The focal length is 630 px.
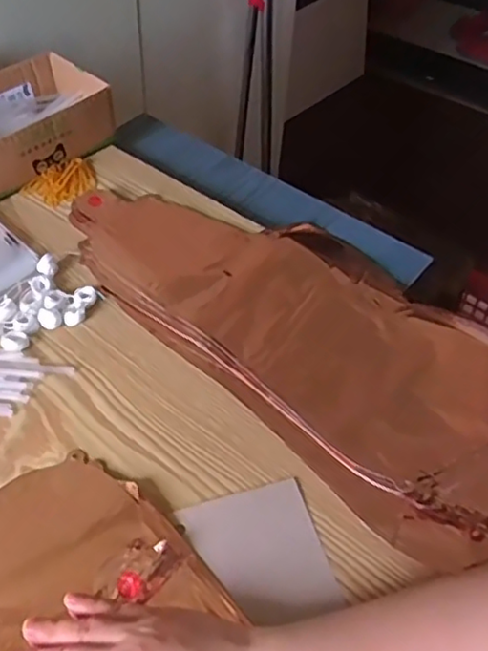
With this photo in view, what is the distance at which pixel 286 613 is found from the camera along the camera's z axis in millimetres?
422

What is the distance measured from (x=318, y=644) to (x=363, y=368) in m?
0.224

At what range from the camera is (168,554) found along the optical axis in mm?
427

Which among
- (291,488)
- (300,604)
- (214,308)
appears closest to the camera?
(300,604)

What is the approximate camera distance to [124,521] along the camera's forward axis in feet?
1.432

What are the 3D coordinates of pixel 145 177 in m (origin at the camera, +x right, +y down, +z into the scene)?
(-0.109, -0.164, 0.673)

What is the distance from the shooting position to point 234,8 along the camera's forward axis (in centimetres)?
113.6

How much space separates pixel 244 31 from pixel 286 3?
15.22 inches

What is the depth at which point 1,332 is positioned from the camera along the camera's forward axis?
0.525m

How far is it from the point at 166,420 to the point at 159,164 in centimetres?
33.6

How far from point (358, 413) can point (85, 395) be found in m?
0.213

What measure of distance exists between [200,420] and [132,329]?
0.105 m

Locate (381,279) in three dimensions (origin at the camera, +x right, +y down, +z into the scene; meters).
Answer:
(0.128, -0.047, 0.622)

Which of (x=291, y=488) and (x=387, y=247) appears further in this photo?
(x=387, y=247)

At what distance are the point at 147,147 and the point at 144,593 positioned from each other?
0.480m

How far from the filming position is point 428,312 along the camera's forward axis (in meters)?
0.589

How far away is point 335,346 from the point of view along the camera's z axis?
54.9 centimetres

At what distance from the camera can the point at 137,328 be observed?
0.547m

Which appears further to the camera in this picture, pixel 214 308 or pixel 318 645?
pixel 214 308

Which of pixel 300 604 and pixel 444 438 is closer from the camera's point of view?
pixel 300 604

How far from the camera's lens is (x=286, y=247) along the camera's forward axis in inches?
24.18

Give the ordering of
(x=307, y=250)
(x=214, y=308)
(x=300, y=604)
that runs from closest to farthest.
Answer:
(x=300, y=604)
(x=214, y=308)
(x=307, y=250)

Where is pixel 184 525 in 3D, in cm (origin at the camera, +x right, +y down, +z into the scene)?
(-4.2, 13.3, 44.6)
